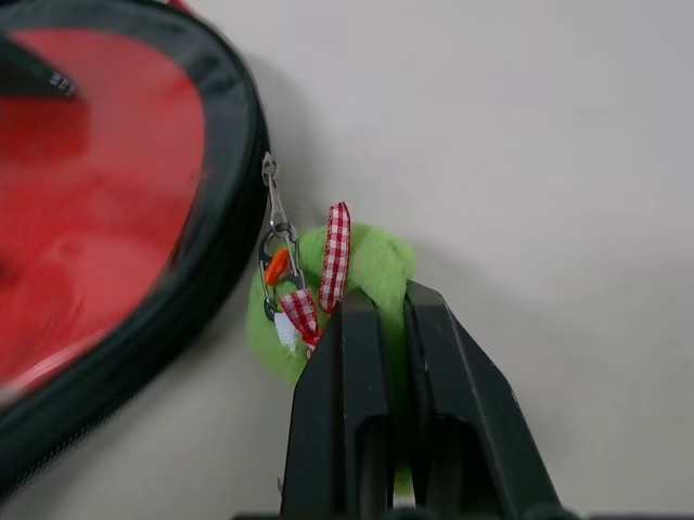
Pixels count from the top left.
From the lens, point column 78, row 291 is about thirteen centimetres away.
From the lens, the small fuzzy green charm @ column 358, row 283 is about nine centimetres away.
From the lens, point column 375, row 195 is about fifteen centimetres away.
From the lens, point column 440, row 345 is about seven centimetres away.
